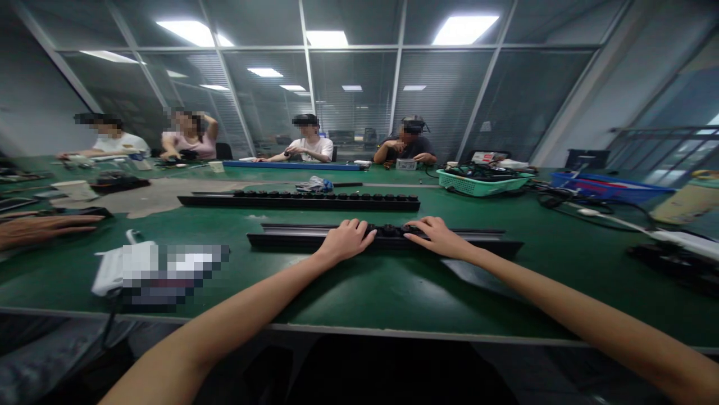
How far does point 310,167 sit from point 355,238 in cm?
121.6

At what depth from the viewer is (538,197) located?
0.791 metres

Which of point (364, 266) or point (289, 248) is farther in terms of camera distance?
point (289, 248)

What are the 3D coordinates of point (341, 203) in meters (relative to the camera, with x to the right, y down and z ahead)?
(-0.076, -0.027, 0.651)

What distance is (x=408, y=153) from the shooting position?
1.701m

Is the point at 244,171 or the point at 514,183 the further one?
the point at 244,171

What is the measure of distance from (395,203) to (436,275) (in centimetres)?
36.1

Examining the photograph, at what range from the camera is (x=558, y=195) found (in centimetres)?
78.5

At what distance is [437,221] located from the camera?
391 millimetres

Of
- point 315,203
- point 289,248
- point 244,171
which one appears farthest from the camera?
point 244,171

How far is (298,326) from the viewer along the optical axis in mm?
243

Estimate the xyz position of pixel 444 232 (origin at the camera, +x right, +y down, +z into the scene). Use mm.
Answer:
(166, 64, 352)

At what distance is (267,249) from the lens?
1.365 feet

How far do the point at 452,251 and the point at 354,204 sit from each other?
0.401m

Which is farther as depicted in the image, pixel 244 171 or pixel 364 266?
pixel 244 171

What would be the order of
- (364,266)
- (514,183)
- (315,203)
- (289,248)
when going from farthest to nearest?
(514,183)
(315,203)
(289,248)
(364,266)

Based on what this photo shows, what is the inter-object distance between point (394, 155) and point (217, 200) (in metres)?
1.407

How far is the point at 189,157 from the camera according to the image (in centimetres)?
168.9

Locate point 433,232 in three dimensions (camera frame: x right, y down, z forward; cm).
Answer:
(14.3, 6.3, 35.3)

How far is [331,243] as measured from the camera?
34.0cm

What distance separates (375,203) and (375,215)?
0.075 metres

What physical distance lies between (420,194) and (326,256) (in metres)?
0.636

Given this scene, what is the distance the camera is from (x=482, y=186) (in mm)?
769
